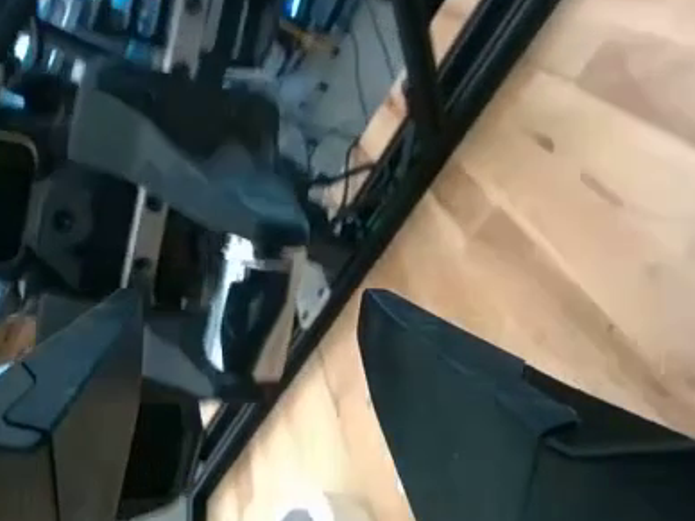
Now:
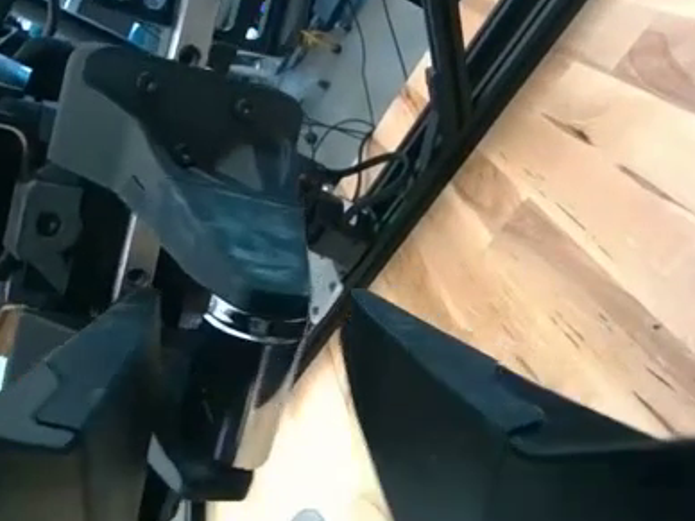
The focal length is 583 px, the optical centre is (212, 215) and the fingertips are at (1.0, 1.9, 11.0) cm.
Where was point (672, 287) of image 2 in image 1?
[624, 289]
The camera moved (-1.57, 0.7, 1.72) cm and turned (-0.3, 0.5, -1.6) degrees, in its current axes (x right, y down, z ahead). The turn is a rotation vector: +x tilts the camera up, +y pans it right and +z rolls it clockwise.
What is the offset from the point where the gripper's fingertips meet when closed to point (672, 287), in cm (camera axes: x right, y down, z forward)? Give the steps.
Match in image 1: (624, 289)
Lens distortion: small
Corrected for the turn = (624, 289) rotated by (0.3, -0.5, 1.6) degrees = (614, 297)
Parallax in x = 614 − 672 = -58 px
Pixels from centre = 614 − 212 = 402 px
Depth = (focal length × move right − pixels from centre × move ahead) ÷ parallax = (583 × (-1.57) − 402 × 1.72) ÷ (-58) = (-915.31 − 691.44) ÷ (-58) = -1606.75 ÷ (-58) = 27.7 cm
Right of the camera ≈ 22.2 cm
Down from the camera ≈ 3.5 cm
Offset = (right, down, depth) − fingertips = (22.2, 3.5, 27.7) − (1.0, 1.9, 11.0) = (21.2, 1.6, 16.7) cm
Is that point where the fingertips would close? no
